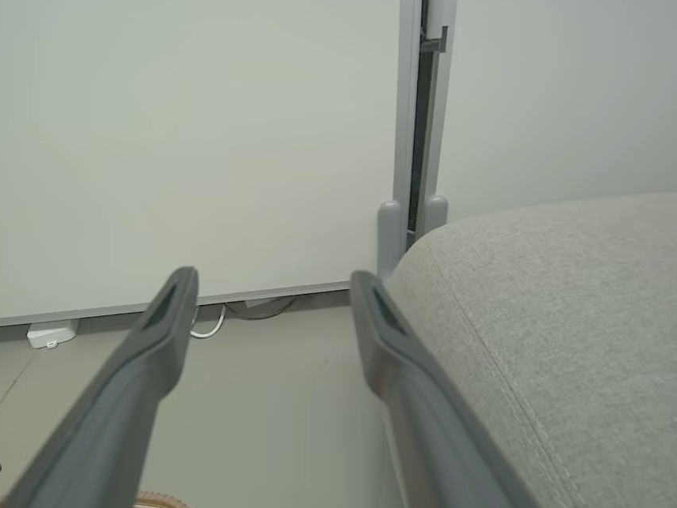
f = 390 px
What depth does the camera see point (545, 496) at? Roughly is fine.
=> That's 0.20 metres.
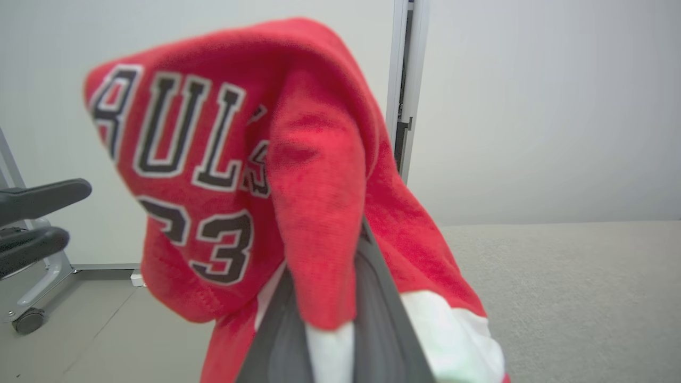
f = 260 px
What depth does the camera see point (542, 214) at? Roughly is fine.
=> That's 0.82 metres.
